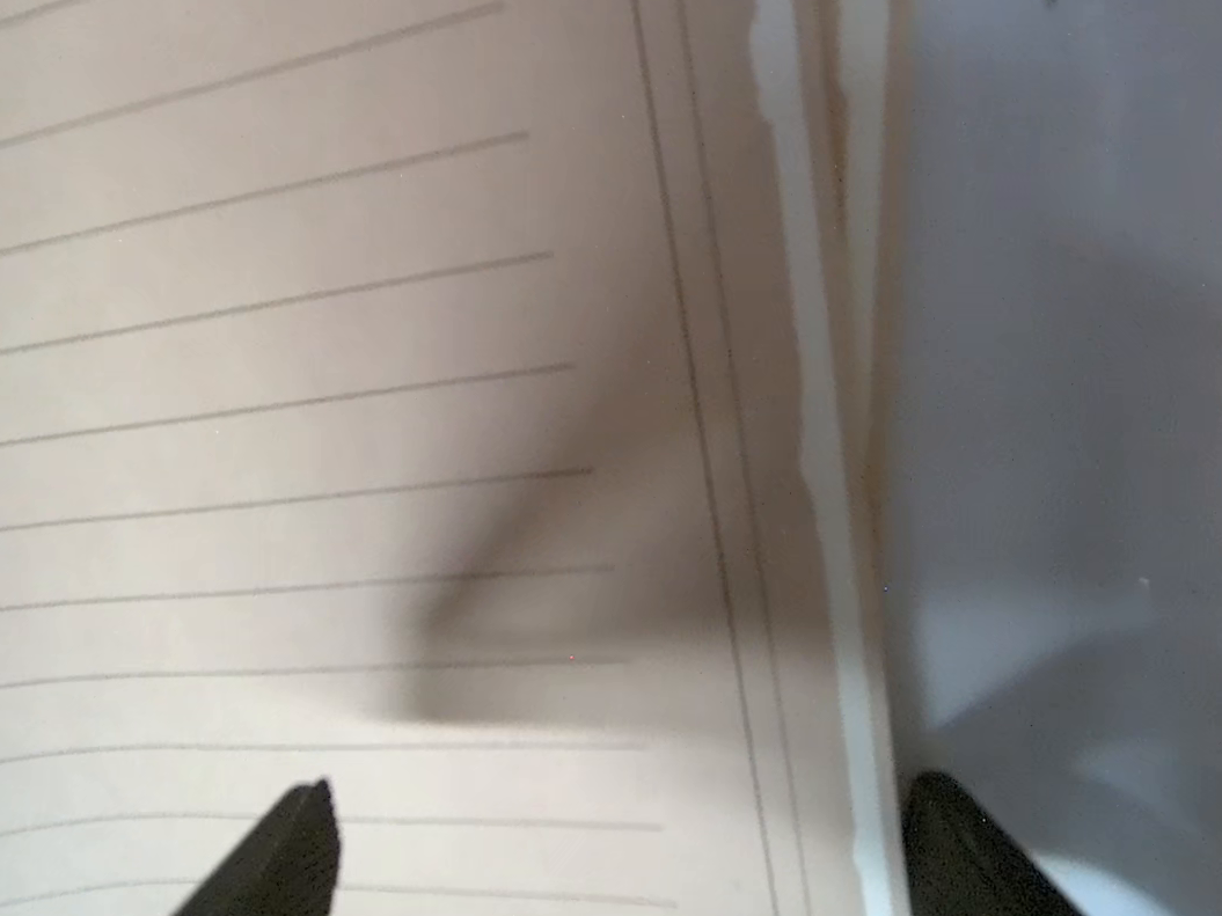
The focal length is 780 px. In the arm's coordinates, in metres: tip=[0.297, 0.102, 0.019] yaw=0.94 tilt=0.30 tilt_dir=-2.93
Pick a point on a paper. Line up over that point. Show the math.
Paper: at (134, 262)
Spot straight below the gripper: (616, 784)
Error right in the picture ≈ -0.060 m
Error up in the picture ≈ 0.062 m
Picture right, in the arm's axes = (cos(yaw), sin(yaw)) = (cos(0.94), sin(0.94)) = (0.590, 0.808)
Picture up, in the arm's axes = (-sin(yaw), cos(yaw)) = (-0.808, 0.590)
Move = error right * picture right + error up * picture up = -0.060 * (0.590, 0.808) + 0.062 * (-0.808, 0.590) = (-0.085, -0.012) m
Target = tip + move = (0.297, 0.102) + (-0.085, -0.012) = (0.212, 0.090) m
Length of the move = sqrt((-0.085)^2 + (-0.012)^2) = 0.086 m
Lined up already (within 0.02 m)? 0.086 >= 0.02, so no
